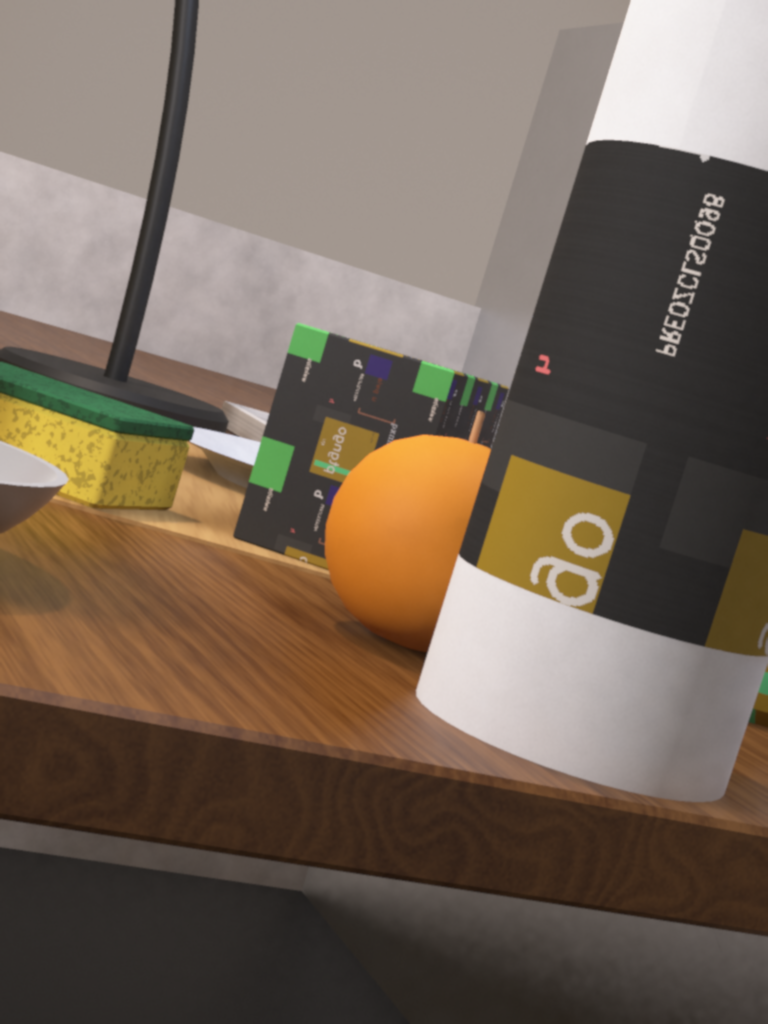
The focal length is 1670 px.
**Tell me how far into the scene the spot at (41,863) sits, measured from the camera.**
201.1 cm

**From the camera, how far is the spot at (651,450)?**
40.9 cm

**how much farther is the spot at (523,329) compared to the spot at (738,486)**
159.6 cm

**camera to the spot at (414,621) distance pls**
50.0 cm

